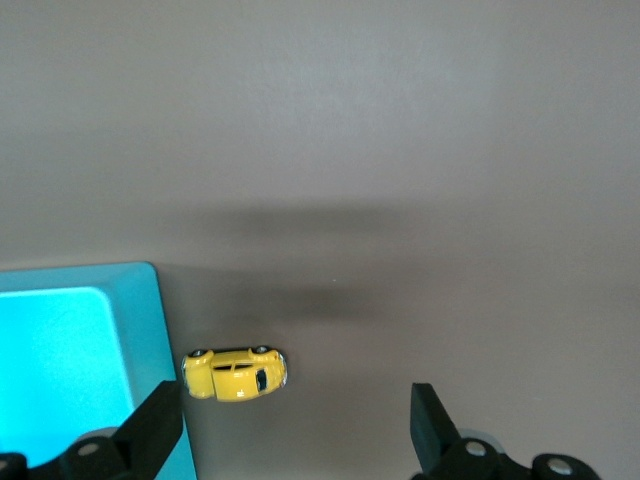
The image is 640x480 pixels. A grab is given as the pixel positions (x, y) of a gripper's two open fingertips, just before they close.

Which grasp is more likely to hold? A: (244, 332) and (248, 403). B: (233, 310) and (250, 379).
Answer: A

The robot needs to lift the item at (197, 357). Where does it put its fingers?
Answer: [[226, 336], [243, 402]]

